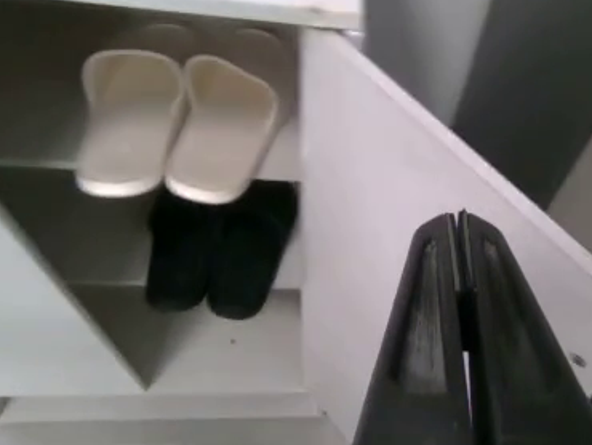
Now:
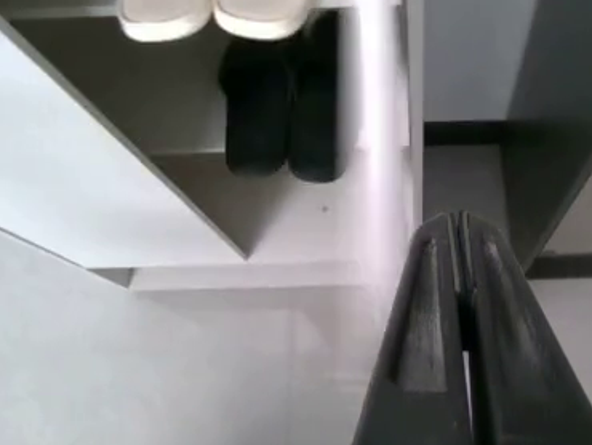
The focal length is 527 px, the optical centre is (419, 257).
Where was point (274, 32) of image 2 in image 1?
[217, 199]
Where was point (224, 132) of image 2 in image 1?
[147, 269]
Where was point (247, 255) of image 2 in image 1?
[146, 384]
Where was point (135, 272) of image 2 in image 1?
[10, 402]
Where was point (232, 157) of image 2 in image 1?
[152, 291]
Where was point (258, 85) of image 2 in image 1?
[185, 228]
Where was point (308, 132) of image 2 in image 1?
[227, 272]
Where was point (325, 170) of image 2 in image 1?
[241, 308]
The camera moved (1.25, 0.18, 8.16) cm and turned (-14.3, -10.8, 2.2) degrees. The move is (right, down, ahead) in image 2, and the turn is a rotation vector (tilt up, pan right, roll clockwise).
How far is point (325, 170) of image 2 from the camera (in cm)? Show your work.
In image 1: (241, 308)
Lens distortion: small
With the camera's turn undone = (241, 308) rotated by (14.3, 10.8, -2.2) degrees = (345, 181)
Shift in x = 345 − 325 = 20 px
Pixels from centre = 345 − 419 = -74 px
Depth = (focal length × move right − pixels from centre × move ahead) / shift = (527 × 1.25 − (-74) × 8.16) / 20 = (658.75 − (-603.84)) / 20 = 1262.59 / 20 = 63.1 cm
